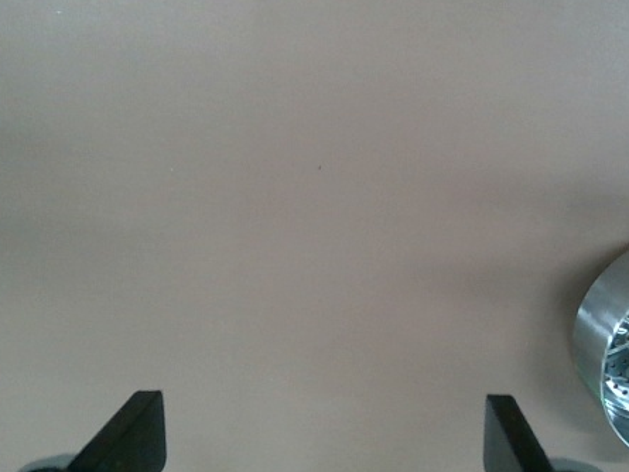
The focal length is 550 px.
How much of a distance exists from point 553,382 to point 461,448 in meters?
0.133

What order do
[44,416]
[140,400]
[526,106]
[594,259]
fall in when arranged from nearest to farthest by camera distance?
[140,400]
[526,106]
[594,259]
[44,416]

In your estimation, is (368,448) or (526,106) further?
(368,448)

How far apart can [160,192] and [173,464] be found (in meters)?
0.331

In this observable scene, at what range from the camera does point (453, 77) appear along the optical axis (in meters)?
0.505

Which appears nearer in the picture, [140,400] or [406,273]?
[140,400]

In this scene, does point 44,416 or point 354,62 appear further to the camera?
point 44,416

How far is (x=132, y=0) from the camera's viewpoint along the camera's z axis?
508 millimetres

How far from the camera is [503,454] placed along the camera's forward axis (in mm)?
128

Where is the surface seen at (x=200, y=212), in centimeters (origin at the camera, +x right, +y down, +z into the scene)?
(-11.5, -2.5, 57.0)

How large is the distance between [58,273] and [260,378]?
0.243m

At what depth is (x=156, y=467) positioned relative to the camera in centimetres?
15.2

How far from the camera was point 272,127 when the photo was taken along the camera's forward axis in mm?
535

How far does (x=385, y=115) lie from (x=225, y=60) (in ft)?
0.525

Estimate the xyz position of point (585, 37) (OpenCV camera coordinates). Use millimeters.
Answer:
(255, -187, 482)

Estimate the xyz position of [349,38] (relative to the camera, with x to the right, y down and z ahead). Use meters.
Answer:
(0.033, -0.185, 0.502)

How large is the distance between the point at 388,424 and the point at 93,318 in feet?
1.140

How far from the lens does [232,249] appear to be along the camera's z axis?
0.580 metres

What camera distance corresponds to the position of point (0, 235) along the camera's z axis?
1.959ft

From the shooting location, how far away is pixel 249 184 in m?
0.556

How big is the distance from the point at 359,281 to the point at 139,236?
23.3 centimetres

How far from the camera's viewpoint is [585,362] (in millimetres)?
543

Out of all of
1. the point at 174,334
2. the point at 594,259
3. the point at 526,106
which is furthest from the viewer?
the point at 174,334
